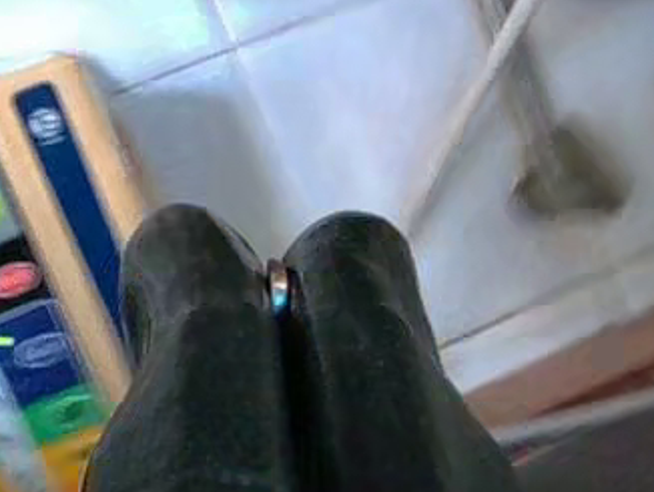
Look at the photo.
From where the picture was taken, the point at x=195, y=482 is about 5.8 centimetres away.
The point at x=392, y=458 is at a depth of 6.3 centimetres.
Of the point at x=518, y=378 and the point at x=29, y=211, the more remote from the camera is the point at x=518, y=378.
The scene depth at the point at x=350, y=229 is 9.9 centimetres.
